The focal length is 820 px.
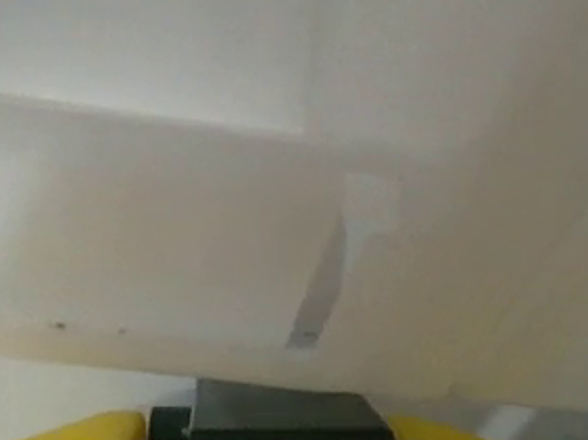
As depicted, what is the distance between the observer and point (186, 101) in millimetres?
103

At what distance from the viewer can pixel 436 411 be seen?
112 mm

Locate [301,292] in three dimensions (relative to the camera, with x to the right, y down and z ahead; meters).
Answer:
(0.001, 0.006, 0.067)

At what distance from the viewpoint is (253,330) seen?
7.1 centimetres

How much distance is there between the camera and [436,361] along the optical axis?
0.07 metres

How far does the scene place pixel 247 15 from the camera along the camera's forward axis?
0.10m

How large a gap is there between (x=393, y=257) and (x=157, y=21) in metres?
0.05

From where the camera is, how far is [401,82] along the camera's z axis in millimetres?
108

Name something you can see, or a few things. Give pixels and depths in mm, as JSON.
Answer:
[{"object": "containers", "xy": [7, 226], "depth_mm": 60}]

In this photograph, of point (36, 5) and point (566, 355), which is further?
point (36, 5)

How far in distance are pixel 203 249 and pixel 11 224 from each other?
0.57 inches

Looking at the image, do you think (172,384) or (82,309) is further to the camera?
(172,384)

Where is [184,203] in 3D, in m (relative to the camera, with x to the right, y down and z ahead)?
(-0.008, -0.001, 0.060)

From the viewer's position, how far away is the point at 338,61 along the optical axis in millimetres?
106

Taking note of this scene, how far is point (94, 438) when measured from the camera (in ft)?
0.27

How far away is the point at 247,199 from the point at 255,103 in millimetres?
46
